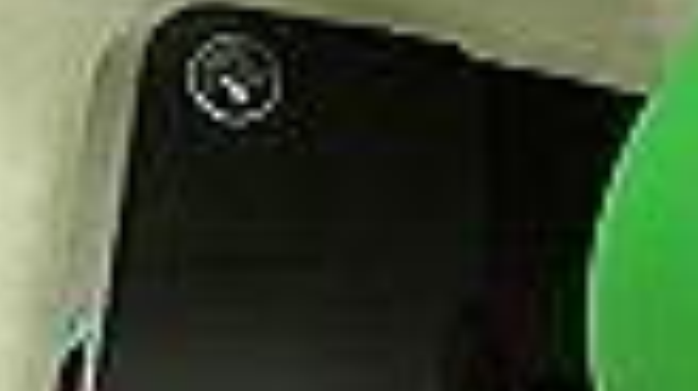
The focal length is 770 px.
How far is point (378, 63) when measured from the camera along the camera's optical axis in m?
0.511

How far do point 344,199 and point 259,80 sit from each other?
0.291ft

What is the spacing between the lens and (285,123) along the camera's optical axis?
19.20 inches

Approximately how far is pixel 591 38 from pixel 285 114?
56.5cm

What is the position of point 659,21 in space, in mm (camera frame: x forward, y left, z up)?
(954, -407, 230)

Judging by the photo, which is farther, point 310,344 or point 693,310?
point 310,344

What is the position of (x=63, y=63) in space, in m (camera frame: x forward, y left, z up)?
(0.750, 0.251, 0.121)

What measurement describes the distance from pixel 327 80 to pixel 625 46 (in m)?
0.576

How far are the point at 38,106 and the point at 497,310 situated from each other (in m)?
0.455

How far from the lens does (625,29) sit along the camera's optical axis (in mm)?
934

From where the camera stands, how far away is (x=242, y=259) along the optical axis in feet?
1.534

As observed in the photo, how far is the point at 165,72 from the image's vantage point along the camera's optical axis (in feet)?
1.547

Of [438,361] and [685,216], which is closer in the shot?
[685,216]

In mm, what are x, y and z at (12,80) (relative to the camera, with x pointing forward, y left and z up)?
(738, 288, 103)

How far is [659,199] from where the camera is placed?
0.381ft

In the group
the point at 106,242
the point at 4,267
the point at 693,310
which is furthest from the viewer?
the point at 4,267

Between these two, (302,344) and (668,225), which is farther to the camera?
(302,344)

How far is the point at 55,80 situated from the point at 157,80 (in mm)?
316

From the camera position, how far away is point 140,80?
470 mm

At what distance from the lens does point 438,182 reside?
50.4 centimetres

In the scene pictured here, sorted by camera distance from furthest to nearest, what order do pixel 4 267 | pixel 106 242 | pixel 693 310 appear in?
pixel 4 267
pixel 106 242
pixel 693 310

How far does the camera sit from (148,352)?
0.447 m

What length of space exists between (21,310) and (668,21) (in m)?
0.798
